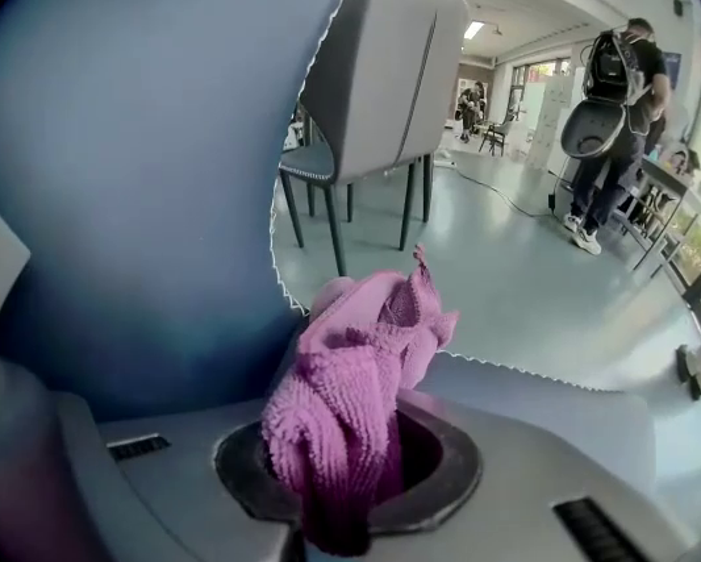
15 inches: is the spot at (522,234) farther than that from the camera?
Yes
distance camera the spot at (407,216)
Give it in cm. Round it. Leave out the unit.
74
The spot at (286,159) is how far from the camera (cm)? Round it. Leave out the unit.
54
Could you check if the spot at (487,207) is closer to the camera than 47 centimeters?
No
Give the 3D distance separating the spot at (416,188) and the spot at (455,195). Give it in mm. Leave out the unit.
278
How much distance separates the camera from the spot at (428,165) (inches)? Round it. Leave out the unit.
32
